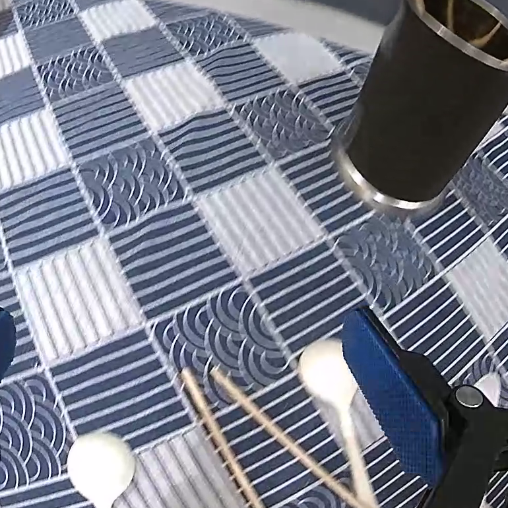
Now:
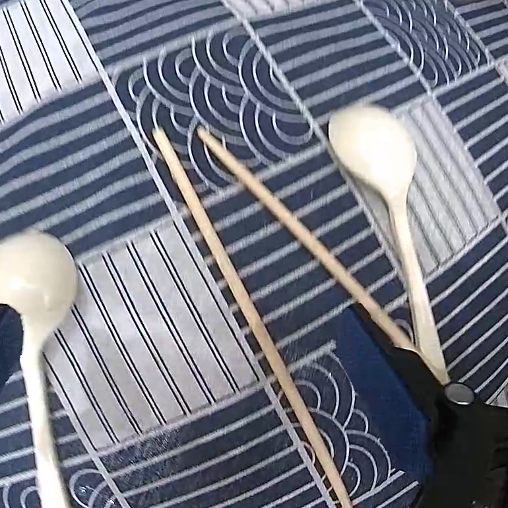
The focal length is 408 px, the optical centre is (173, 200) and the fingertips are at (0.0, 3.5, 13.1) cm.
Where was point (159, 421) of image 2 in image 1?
out of view
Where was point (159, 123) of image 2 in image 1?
[185, 361]
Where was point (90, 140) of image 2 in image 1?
[138, 373]
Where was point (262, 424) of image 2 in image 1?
out of view
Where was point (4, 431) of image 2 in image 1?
out of view
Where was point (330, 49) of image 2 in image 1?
[307, 294]
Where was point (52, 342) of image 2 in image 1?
[119, 498]
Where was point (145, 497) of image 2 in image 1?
out of view
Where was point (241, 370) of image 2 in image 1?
out of view
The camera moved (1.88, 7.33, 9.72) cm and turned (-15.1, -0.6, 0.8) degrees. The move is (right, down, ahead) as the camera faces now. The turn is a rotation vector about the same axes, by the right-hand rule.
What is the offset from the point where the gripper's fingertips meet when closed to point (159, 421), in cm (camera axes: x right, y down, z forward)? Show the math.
Match in image 1: out of view, so can't triangulate
Depth by eye ≈ 15.1 cm
Right of the camera ≈ -0.6 cm
Down from the camera ≈ 9.1 cm
Offset = (right, down, depth) - fingertips = (-0.6, 9.1, 15.1) - (0.0, 3.5, 13.1) = (-0.6, 5.6, 2.0) cm
Between the fingers? no
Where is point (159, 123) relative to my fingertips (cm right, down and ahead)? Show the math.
Match in image 1: (185, 361)
Lens distortion: too large to triangulate
Depth by eye ≈ 18.5 cm
Right of the camera = (x - centre x) × depth / focal length = (159 - 173) × 18.5 / 408 = -0.6 cm
Down from the camera = (y - centre y) × depth / focal length = (123 - 200) × 18.5 / 408 = -3.5 cm
Offset = (right, down, depth) - fingertips = (-0.6, -3.5, 18.5) - (0.0, 3.5, 13.1) = (-0.6, -7.0, 5.4) cm
Between the fingers? no
